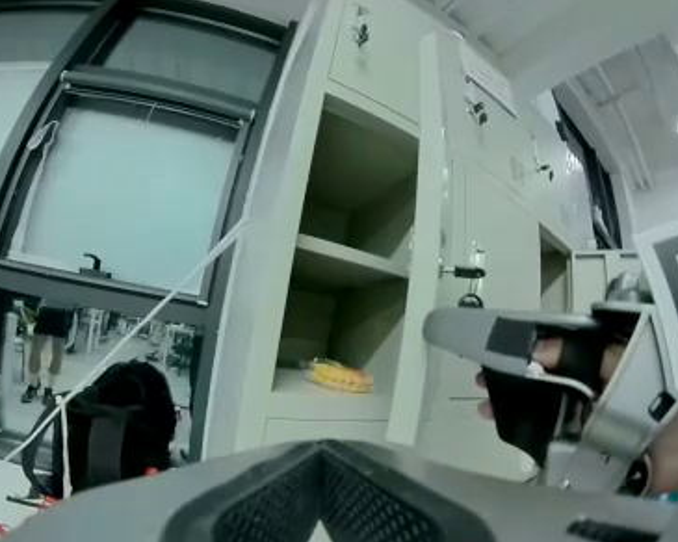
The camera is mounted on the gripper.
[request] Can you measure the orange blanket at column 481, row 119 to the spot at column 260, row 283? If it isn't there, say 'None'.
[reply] None
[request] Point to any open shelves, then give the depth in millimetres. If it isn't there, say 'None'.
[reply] column 353, row 297, 701 mm
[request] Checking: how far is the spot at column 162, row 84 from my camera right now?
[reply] About 905 mm.
